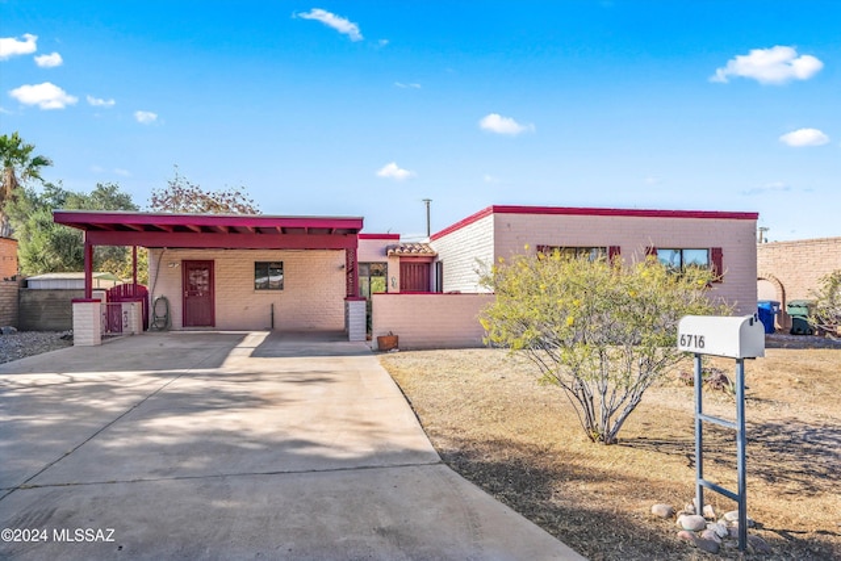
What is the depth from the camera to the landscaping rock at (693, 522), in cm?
307.2
